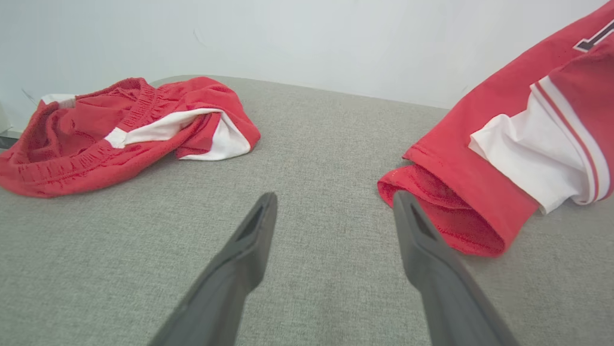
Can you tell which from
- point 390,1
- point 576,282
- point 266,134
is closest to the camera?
point 576,282

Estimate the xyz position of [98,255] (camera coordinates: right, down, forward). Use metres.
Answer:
(-0.144, 0.057, 0.205)

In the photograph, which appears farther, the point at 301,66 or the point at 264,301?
the point at 301,66

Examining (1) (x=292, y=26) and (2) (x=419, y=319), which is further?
(1) (x=292, y=26)

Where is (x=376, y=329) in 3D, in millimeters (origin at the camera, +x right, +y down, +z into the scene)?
(44, 100, 175)

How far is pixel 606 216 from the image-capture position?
25.4 centimetres

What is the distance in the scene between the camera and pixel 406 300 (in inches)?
7.36

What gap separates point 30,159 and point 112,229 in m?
0.134

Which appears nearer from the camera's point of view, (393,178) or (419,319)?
(419,319)

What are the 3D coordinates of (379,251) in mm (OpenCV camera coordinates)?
(55, 59, 214)

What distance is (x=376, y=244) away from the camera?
0.714ft

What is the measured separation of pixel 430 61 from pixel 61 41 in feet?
2.624

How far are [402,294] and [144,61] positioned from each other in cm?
72.2

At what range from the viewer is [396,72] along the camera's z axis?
62.4cm

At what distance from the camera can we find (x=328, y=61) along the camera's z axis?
631 mm

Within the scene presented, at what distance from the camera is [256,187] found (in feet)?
0.846

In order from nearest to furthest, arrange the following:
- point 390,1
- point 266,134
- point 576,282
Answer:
point 576,282 → point 266,134 → point 390,1

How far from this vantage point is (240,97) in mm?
416

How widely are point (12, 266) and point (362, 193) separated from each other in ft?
0.853

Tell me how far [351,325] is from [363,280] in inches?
1.27

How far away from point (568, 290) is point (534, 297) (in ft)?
0.108

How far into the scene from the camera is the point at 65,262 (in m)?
0.200

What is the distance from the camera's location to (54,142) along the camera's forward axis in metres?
0.288
